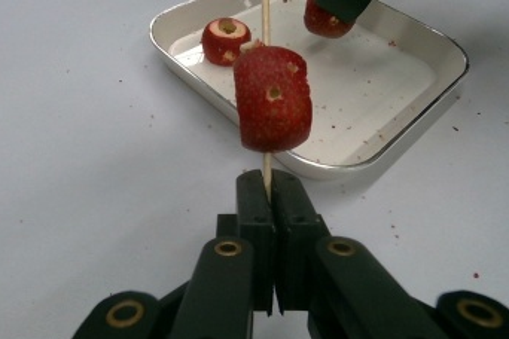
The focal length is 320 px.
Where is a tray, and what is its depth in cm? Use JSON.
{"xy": [384, 72], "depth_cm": 20.2}
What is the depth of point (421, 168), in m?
0.163
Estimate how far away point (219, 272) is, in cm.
6.1
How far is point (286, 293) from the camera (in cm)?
7.3
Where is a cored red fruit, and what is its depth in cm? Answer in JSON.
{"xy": [271, 67], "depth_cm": 7.4}
